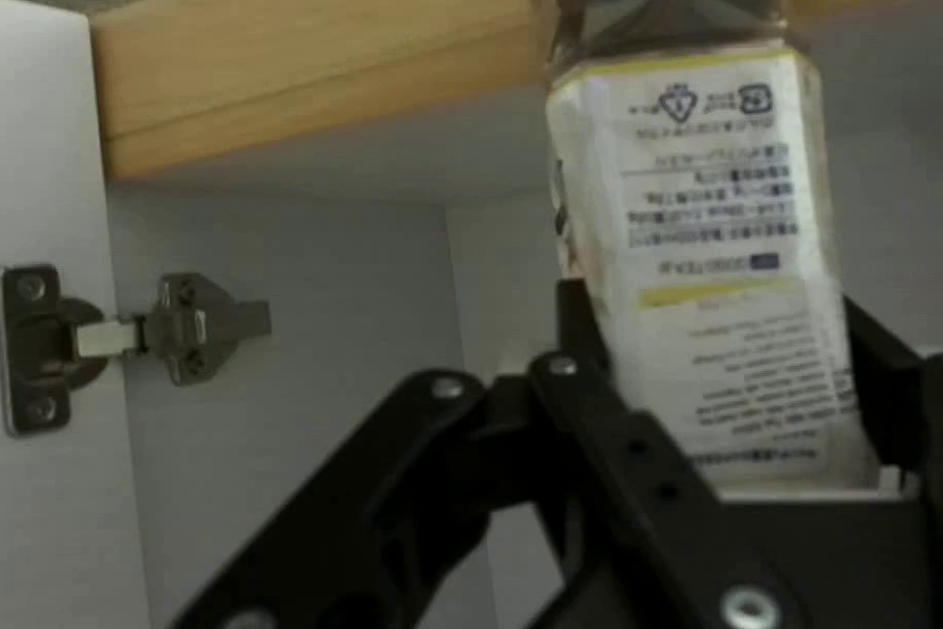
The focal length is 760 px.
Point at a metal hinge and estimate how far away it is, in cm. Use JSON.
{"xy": [61, 340], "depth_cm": 28.3}
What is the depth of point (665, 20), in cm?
14.3
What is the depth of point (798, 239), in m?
0.14
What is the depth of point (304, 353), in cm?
40.5
